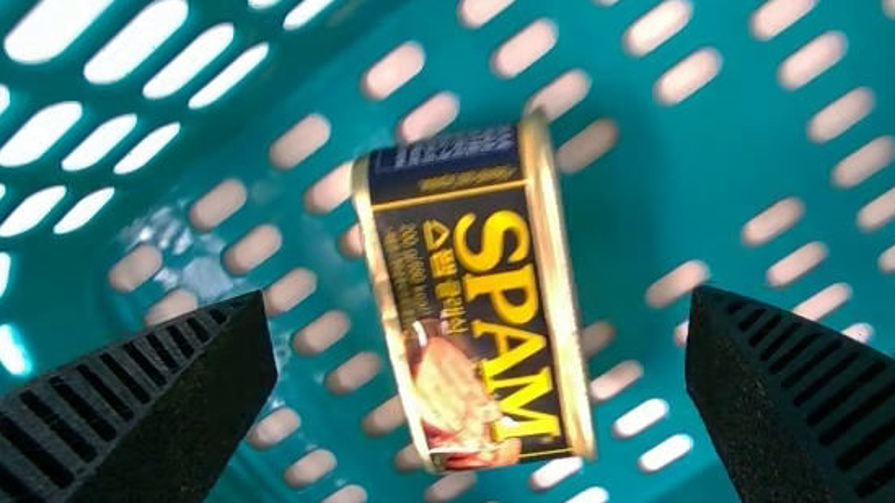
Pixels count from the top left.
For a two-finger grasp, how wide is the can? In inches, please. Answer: For the can, the width is 2.0 inches.
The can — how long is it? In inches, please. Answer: Physically, the can is about 3.6 inches in length.
